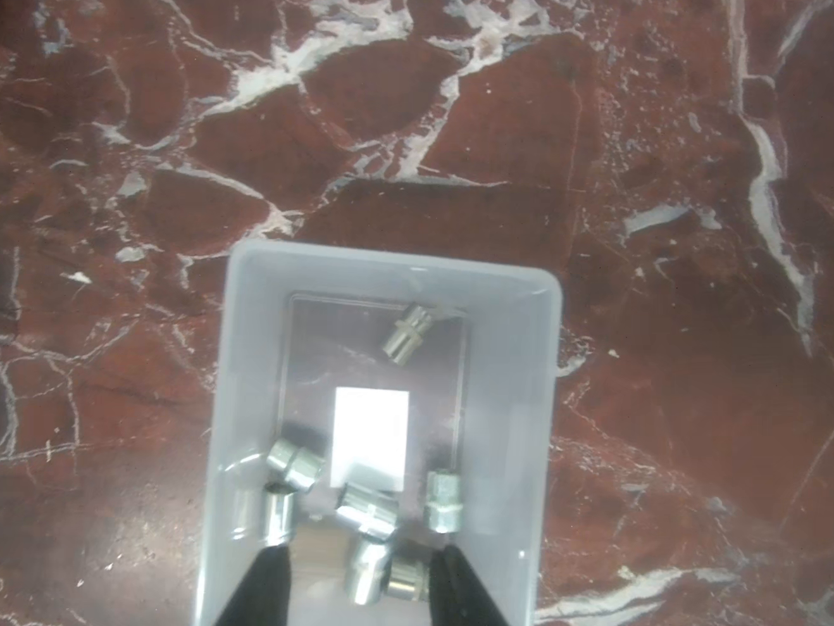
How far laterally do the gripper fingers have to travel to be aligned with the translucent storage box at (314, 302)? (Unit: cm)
left by 2.2 centimetres
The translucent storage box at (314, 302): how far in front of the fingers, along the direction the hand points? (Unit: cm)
approx. 12.9 centimetres
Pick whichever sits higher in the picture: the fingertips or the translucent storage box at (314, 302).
the translucent storage box at (314, 302)
